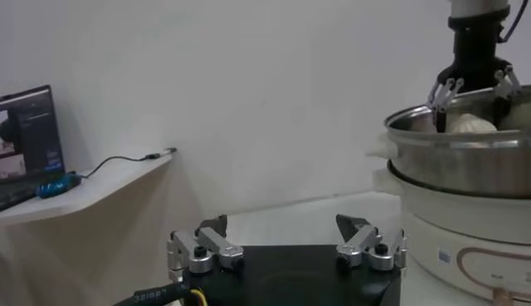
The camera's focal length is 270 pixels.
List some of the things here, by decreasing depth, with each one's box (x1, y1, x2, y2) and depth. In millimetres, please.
black laptop: [0, 86, 65, 210]; 760 mm
metal steamer basket: [385, 86, 531, 199]; 280 mm

